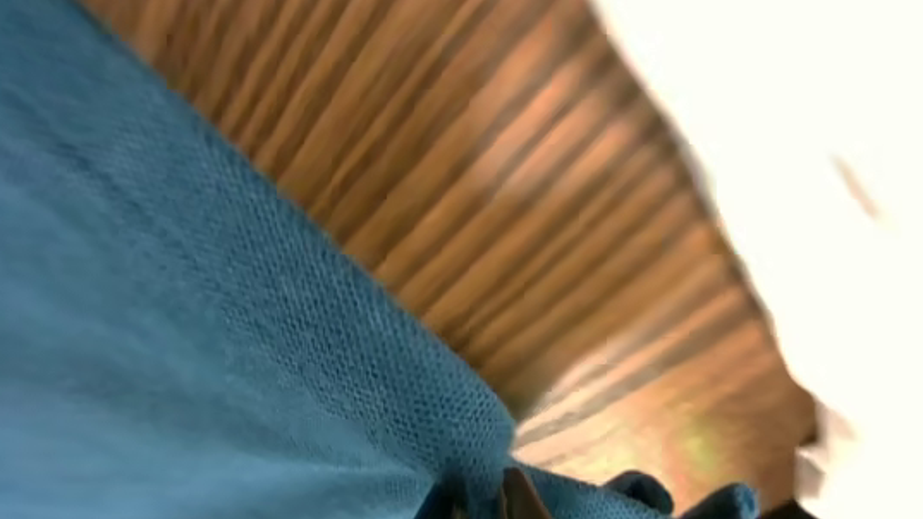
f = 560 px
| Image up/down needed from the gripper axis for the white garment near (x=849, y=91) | Up. |
